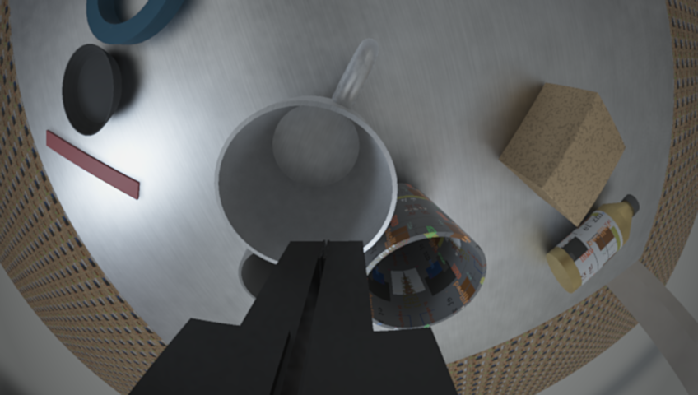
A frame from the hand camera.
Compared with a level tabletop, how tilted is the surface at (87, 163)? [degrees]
0°.
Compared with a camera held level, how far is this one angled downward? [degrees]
64°.
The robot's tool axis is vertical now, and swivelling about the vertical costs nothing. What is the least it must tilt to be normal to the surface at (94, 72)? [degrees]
0°.
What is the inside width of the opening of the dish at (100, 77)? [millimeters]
85 mm.
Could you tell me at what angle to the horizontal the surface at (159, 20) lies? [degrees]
90°.
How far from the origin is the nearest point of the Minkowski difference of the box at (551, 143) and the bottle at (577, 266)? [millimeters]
81 mm.
